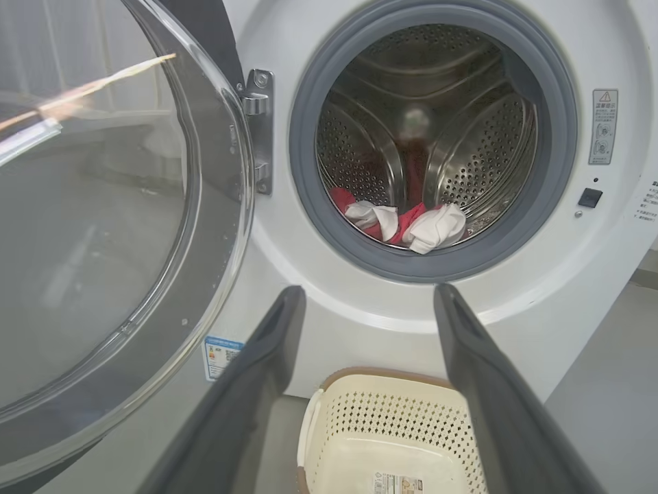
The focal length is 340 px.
viewer distance to the spot at pixel (166, 204) (millimetres): 314
the spot at pixel (273, 22) distance to camera (millimetres): 357
distance camera to the spot at pixel (155, 178) (millimetres): 305
nearer item, the spot at pixel (629, 256) vs the spot at pixel (359, 399): spot at pixel (629, 256)
dist the spot at pixel (632, 453) to the spot at pixel (629, 256) (millimetres): 496
range to the spot at pixel (534, 199) (millimetres): 385
the spot at pixel (632, 453) distance from viewpoint (millimetres): 556
